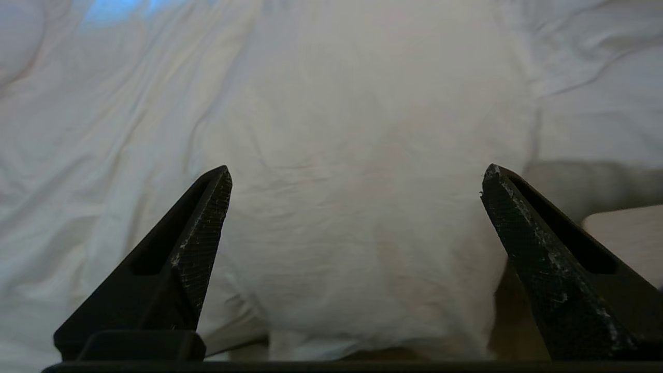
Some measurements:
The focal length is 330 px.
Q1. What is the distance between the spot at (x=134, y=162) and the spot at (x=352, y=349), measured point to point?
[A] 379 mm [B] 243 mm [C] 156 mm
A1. A

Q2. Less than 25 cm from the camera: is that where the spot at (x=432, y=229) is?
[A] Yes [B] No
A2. B

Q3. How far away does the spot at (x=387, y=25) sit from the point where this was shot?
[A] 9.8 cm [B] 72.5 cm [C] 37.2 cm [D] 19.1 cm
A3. C

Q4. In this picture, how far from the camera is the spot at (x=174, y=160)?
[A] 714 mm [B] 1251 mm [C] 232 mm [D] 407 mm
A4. D

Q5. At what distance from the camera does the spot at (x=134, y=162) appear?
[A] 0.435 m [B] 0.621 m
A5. A

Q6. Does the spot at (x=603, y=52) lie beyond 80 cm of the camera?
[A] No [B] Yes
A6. A

